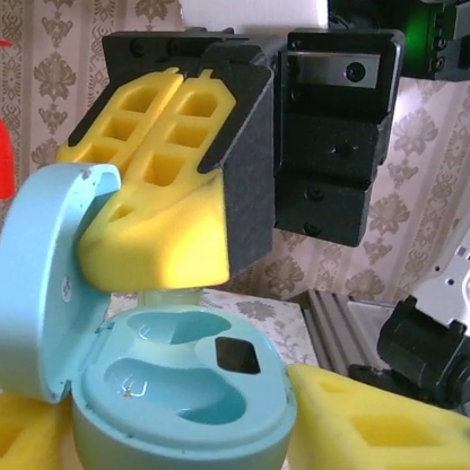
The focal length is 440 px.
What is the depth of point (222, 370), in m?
0.078
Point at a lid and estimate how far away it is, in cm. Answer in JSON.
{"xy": [31, 310], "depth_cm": 6.1}
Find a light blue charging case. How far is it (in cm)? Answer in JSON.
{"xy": [184, 402], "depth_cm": 7.7}
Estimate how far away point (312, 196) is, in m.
0.150
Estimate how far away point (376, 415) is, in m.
0.068
